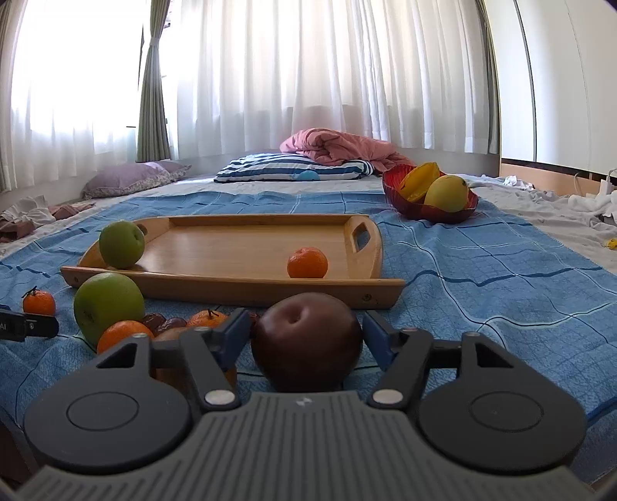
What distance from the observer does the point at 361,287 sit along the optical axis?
227 mm

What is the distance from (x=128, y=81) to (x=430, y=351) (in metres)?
2.164

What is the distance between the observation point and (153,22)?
1341 mm

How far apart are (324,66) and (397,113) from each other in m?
0.549

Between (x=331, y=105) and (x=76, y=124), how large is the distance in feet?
4.974

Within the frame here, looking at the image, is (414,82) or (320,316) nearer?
(320,316)

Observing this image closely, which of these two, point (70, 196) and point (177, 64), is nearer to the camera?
point (70, 196)

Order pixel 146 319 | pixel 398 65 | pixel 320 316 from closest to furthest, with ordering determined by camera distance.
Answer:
pixel 320 316, pixel 146 319, pixel 398 65

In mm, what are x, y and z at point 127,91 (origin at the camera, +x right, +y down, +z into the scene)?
(-1191, -1030, 1452)

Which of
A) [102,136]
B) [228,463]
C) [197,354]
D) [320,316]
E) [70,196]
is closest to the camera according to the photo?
[228,463]

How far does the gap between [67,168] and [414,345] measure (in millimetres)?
1625

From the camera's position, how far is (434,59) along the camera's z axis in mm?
1452

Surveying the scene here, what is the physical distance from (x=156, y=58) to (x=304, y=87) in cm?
105.3

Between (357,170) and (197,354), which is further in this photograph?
(357,170)

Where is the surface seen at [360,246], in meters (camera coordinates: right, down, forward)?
(0.071, 0.000, 0.370)

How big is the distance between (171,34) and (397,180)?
6.522 feet

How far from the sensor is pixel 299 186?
1.059 meters

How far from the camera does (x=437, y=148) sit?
5.378 feet

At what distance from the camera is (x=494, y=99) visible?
4.673 ft

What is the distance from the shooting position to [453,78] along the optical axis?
1.475 m

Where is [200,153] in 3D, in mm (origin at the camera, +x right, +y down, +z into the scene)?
(-712, -625, 1797)

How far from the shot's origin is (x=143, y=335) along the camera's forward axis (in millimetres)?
83

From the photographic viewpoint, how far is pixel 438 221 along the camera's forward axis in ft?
1.666
